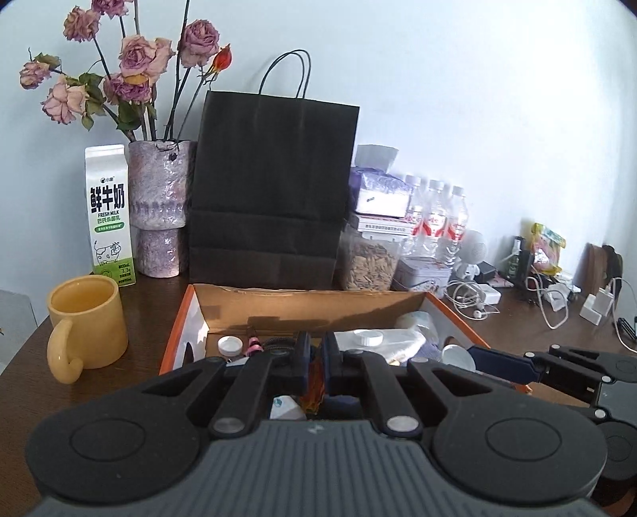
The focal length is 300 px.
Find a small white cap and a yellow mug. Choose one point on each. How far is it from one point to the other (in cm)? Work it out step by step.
Small white cap: pixel (229, 345), depth ~ 33.4 cm
Yellow mug: pixel (86, 325), depth ~ 23.3 cm
Offset in the image plane ~ 13.6 cm
Depth offset = 33.4 - 23.3 = 10.1 cm
Straight-line distance = sqrt(offset in the image plane**2 + depth offset**2) = sqrt(13.6**2 + 10.1**2) = 16.9 cm
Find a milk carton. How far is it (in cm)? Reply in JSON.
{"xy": [108, 211], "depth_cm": 37.0}
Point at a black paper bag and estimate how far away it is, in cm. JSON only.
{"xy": [275, 187], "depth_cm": 46.1}
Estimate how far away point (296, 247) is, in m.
0.500
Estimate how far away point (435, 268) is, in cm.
55.0
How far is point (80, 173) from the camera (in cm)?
46.7
